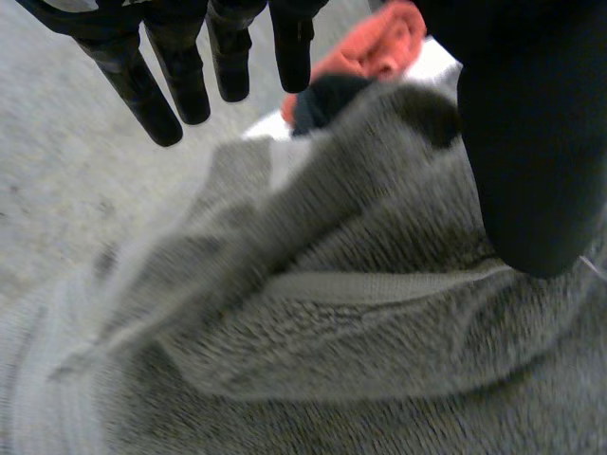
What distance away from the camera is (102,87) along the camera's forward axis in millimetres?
630

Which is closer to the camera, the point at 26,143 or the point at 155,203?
the point at 26,143

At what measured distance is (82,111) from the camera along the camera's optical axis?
602 millimetres

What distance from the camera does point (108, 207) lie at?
2.018 feet

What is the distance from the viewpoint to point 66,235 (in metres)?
0.561

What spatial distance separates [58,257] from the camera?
0.548 metres

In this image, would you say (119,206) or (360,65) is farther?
(119,206)

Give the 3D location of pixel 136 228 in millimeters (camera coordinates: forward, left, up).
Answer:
(644, 292, 3)

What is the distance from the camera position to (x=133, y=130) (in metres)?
0.664

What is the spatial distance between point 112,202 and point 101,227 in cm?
4.6

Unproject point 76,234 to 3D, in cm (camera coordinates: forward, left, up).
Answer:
(57.1, 35.2, -0.6)

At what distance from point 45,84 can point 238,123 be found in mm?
388

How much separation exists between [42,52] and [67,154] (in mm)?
158

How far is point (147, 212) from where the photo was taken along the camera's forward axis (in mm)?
666

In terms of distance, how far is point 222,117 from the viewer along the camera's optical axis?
83.2cm

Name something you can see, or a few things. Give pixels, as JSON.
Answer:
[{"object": "grey towel", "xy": [341, 323]}]

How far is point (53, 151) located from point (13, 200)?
0.311 ft
